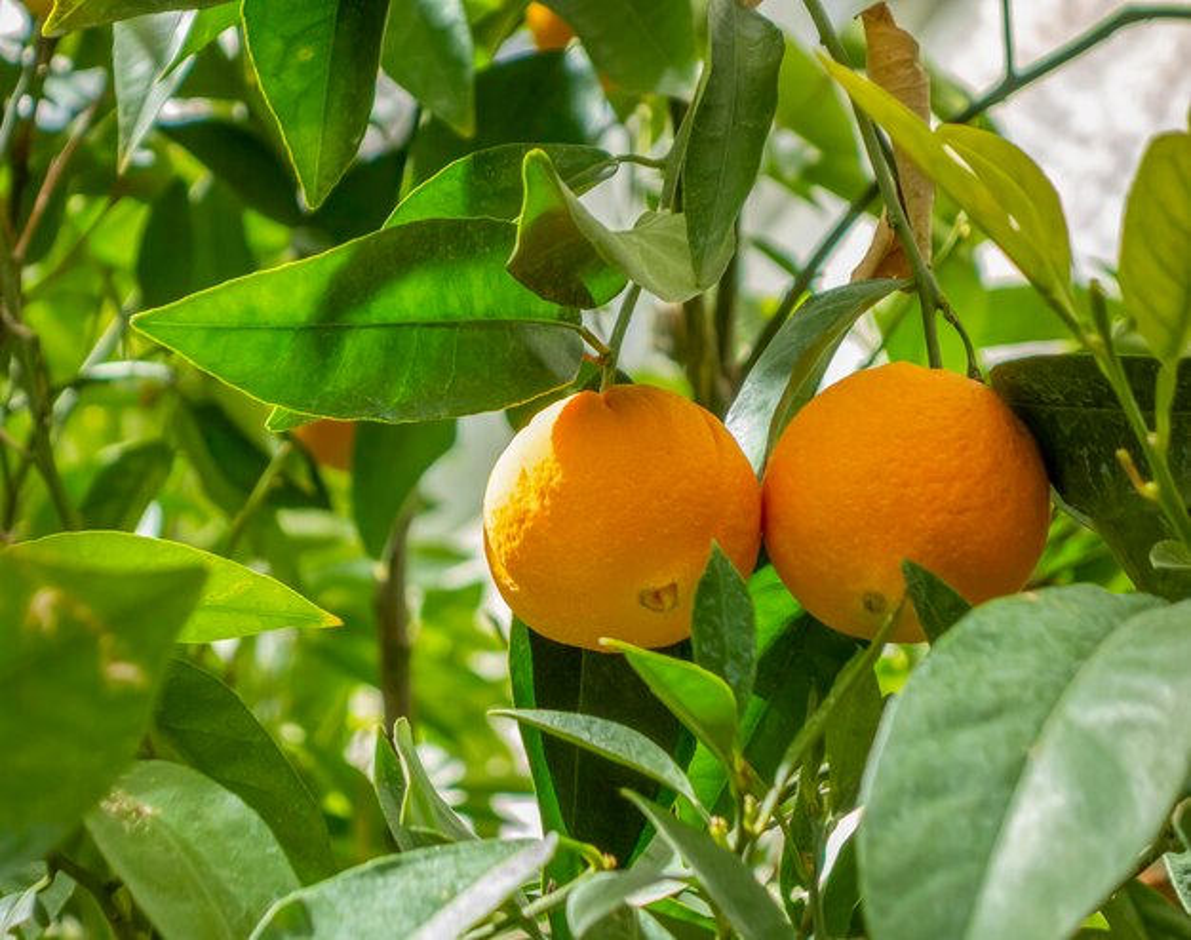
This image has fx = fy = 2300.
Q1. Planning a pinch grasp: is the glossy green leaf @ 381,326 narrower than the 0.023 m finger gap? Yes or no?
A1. No

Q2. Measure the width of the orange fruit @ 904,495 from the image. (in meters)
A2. 0.069

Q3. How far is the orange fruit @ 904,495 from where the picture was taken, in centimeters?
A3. 55.7

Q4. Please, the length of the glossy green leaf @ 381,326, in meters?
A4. 0.109

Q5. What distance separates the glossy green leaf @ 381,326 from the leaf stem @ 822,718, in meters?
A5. 0.162

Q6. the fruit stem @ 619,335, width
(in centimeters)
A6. 0.3

